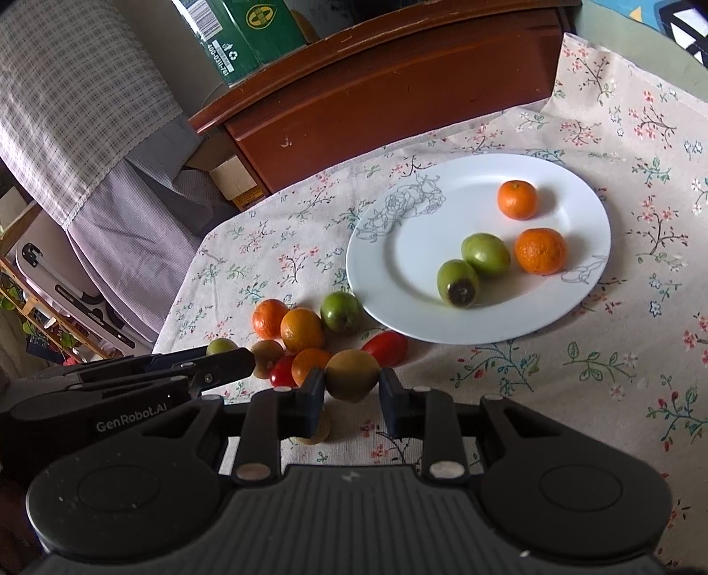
The point at <254, 229> is at a depth of 16.6in.
The range from the camera to the point at <429, 365> is 7.5in.
Measured from the camera, the point at <273, 267> sits behind the point at <321, 288> by 2.6in.
